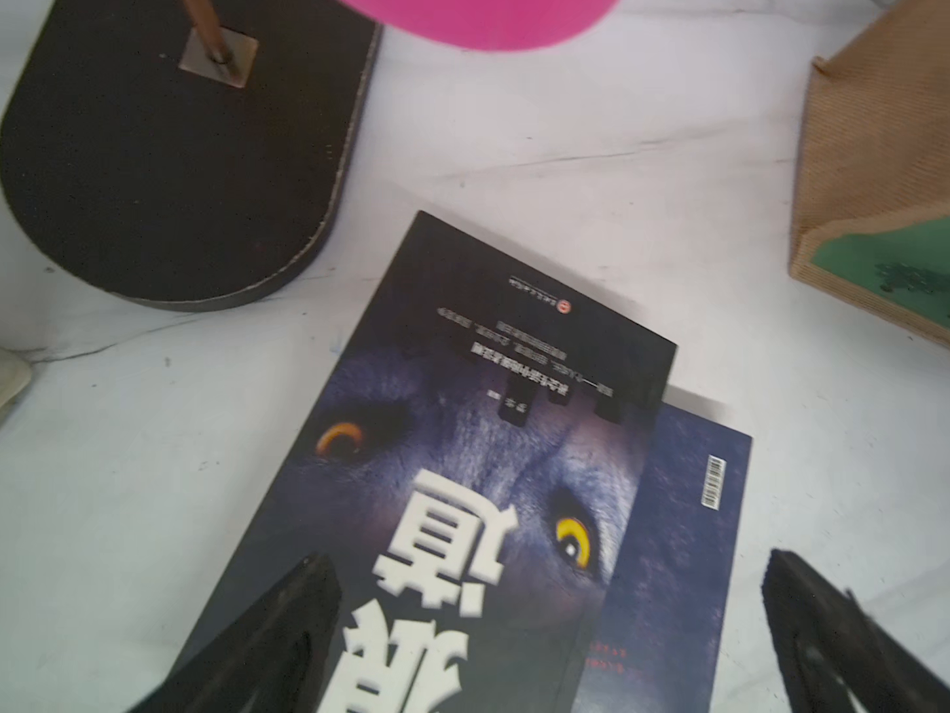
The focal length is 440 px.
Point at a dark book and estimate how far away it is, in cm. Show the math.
Location: (459, 476)
Opposite edges: (299, 436), (603, 598)
Size in pixels = √((603 − 299)² + (598 − 436)²) = 344 px
Physical size ≈ 14.2 cm
Depth = focal length × physical size / size in pixels = 440 × 14.2 / 344 = 18.2 cm
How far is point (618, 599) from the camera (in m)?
0.212
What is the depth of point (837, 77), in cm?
33.2
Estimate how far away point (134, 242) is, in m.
0.175
